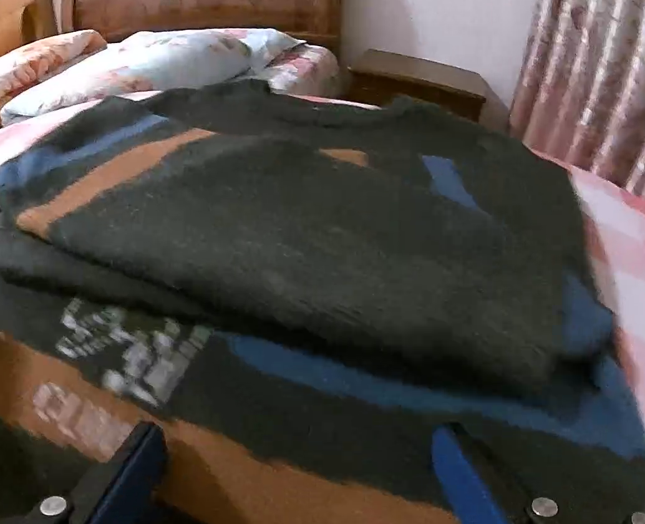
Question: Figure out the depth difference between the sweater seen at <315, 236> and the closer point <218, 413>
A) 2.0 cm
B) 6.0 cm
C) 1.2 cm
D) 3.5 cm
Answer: D

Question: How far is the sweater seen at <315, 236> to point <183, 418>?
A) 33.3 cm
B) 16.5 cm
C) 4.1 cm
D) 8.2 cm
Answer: D

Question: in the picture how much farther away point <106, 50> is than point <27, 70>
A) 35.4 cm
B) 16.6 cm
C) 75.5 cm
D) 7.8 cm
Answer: B

